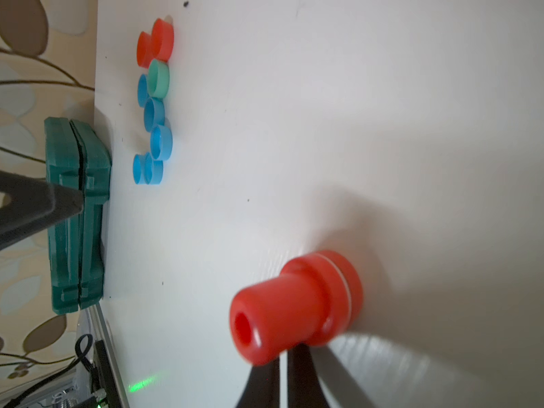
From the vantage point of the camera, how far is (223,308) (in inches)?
5.20

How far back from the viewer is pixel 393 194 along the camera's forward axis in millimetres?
66

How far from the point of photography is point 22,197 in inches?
4.99

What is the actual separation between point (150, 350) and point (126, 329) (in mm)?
78

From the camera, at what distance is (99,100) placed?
357 mm

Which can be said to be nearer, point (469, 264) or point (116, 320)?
point (469, 264)

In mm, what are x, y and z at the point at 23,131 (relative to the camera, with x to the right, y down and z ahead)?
(-422, -116, 412)

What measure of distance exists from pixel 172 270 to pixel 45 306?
565 millimetres

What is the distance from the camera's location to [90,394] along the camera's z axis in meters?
0.353

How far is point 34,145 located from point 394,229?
59.0 centimetres

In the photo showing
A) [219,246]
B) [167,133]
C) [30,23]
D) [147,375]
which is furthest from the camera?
[30,23]

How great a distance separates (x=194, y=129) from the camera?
14.7 centimetres

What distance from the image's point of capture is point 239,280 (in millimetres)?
121

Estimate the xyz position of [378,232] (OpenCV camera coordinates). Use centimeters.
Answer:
(3.4, 0.8, 7.0)

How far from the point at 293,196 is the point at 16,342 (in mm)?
741

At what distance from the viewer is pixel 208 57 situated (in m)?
0.134

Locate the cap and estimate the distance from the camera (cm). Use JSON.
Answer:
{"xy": [354, 286], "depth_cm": 7.4}

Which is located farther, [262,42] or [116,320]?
[116,320]
